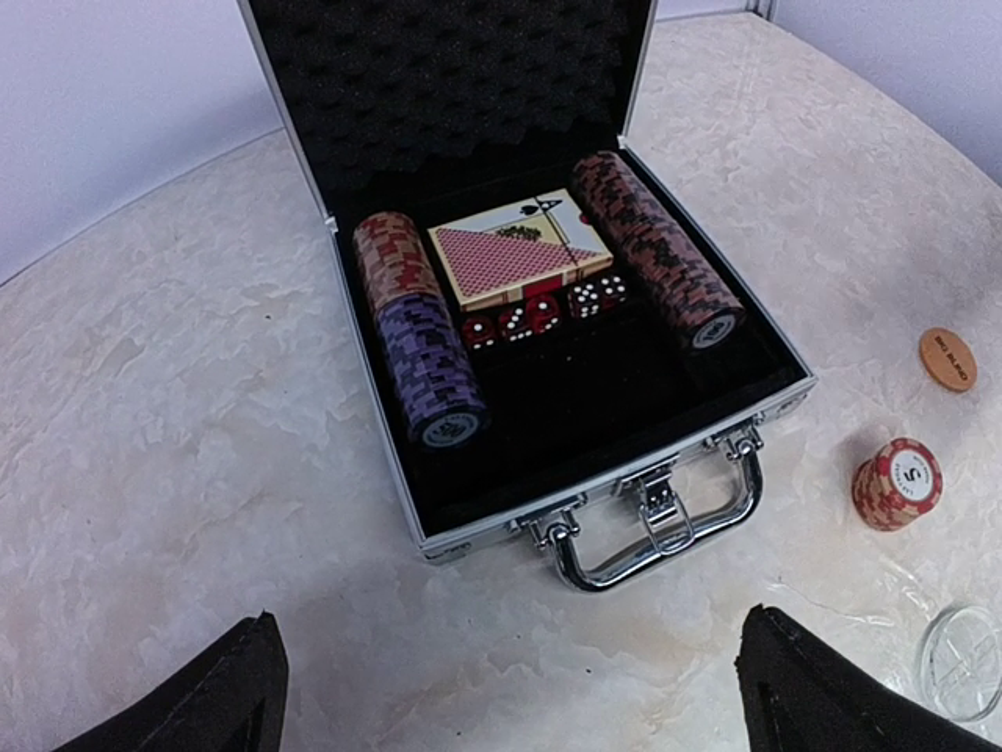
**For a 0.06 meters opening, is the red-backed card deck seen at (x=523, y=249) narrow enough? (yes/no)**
no

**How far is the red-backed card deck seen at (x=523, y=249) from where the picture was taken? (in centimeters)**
30.6 centimeters

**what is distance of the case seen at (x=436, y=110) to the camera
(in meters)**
0.284 meters

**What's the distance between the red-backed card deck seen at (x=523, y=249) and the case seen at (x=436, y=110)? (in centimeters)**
9.4 centimeters

